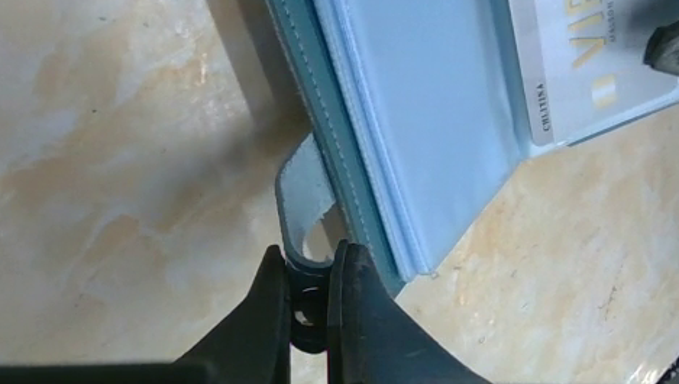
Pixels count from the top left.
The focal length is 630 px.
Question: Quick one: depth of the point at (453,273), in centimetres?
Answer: The point at (453,273) sits about 22 centimetres away.

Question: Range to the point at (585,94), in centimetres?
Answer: 20 centimetres from the camera.

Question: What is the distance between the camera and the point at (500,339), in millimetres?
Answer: 253 millimetres.

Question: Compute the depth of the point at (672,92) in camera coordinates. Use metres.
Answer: The point at (672,92) sits about 0.21 metres away.

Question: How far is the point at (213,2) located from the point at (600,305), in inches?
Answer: About 9 inches.

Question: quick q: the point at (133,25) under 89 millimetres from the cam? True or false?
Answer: false

